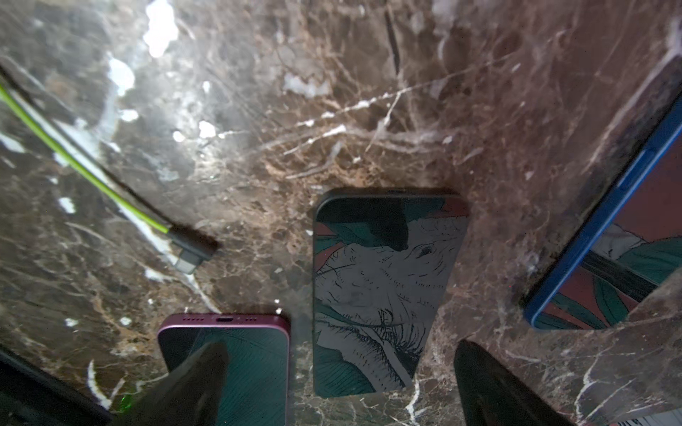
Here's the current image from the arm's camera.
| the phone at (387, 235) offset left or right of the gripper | right by 2.2 cm |
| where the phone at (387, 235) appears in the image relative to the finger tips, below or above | above |
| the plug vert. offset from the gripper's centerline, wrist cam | up by 3.1 cm |
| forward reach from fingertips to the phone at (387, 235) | 3.3 cm |
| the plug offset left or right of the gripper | left by 6.1 cm |
